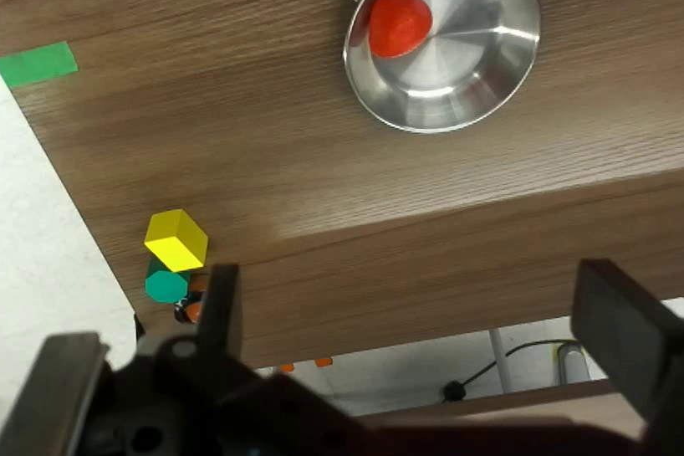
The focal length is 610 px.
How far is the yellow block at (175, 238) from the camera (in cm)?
54.0
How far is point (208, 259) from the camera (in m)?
0.569
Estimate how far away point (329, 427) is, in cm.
8.6
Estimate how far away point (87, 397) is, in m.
0.099
